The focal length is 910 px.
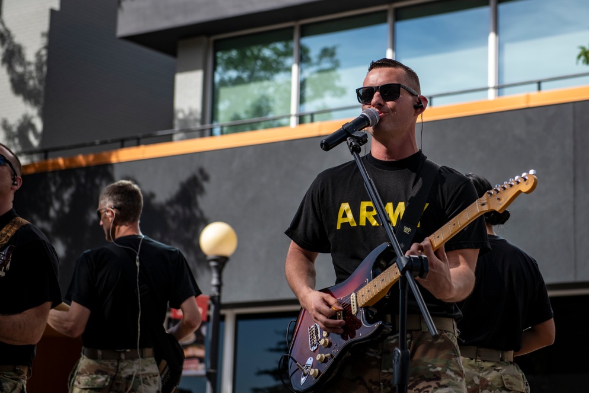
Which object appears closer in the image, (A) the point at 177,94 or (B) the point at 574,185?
(B) the point at 574,185

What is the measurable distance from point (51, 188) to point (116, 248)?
9685mm

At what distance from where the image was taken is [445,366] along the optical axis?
3.61 m

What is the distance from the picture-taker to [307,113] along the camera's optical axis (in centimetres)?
1333

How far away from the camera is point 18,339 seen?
4242 millimetres

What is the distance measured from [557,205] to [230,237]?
393 centimetres

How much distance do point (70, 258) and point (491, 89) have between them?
7.05 meters

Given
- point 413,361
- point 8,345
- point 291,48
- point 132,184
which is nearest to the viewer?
point 413,361

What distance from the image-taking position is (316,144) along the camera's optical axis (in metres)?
12.8

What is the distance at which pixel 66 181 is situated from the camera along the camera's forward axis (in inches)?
590

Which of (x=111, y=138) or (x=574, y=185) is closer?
(x=574, y=185)

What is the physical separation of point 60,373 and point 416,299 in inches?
213

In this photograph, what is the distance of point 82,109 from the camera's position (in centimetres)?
1716

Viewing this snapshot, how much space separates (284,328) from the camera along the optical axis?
13.1 meters

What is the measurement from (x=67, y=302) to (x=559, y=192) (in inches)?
269

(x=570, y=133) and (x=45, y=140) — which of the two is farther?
(x=45, y=140)

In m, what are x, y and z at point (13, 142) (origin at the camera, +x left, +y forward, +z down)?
(5.14, 16.53, -0.98)

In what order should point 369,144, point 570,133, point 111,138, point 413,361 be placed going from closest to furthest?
1. point 413,361
2. point 369,144
3. point 570,133
4. point 111,138

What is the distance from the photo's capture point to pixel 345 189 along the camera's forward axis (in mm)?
4039

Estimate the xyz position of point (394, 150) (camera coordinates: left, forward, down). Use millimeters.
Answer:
(-442, 4008, -205)

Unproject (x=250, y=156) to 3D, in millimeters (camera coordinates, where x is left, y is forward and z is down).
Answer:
(645, 13399, -588)

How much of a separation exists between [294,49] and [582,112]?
198 inches

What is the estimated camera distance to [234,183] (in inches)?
529
